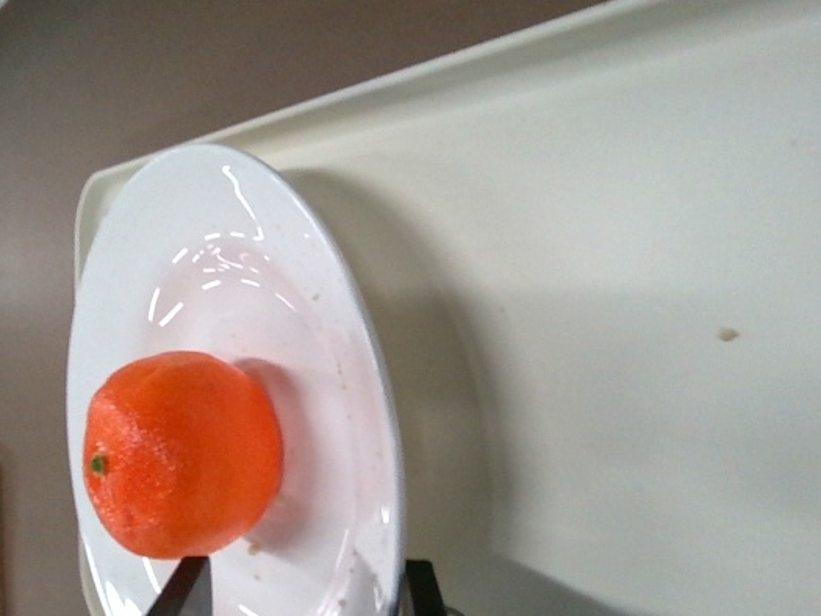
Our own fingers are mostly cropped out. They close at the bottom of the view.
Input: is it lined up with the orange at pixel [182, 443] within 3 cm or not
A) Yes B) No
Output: B
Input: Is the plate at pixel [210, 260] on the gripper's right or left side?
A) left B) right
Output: A
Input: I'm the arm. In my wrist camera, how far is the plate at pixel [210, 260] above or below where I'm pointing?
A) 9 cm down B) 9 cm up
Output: B
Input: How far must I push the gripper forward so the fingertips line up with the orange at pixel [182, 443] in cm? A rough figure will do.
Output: 2 cm
